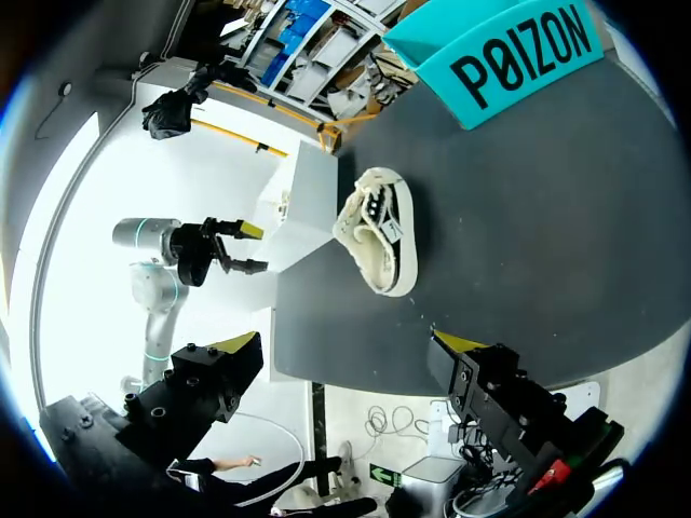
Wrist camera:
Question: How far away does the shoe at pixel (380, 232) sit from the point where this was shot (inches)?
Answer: It's about 13.2in away.

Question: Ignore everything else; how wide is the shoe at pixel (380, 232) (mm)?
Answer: 135mm

